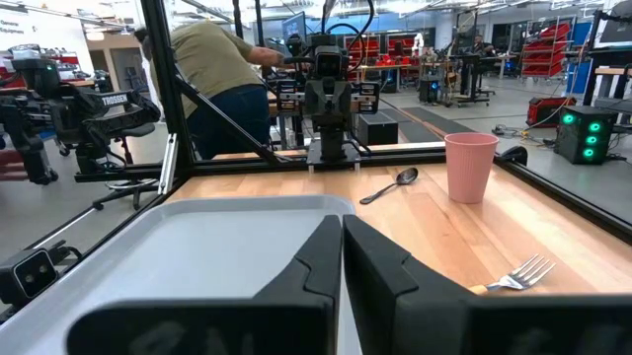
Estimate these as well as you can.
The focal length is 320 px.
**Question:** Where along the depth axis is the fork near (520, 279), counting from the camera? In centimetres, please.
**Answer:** Roughly 35.2 centimetres.

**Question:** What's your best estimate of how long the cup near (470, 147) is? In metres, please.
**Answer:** Somewhere around 0.123 metres.

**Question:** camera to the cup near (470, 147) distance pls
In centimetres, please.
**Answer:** 50.5 centimetres.

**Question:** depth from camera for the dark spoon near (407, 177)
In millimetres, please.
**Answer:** It's about 666 millimetres away.

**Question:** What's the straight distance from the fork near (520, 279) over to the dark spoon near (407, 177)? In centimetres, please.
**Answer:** Somewhere around 33.6 centimetres.

